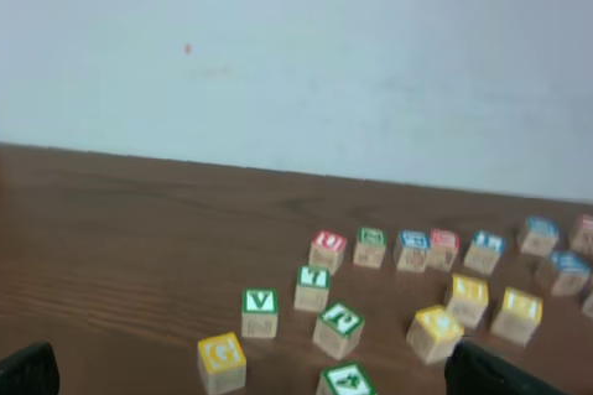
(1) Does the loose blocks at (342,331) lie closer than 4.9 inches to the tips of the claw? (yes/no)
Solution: No.
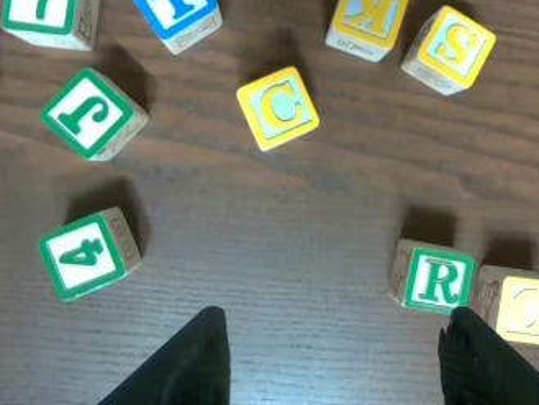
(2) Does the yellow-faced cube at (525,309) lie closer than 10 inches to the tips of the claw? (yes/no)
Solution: Yes.
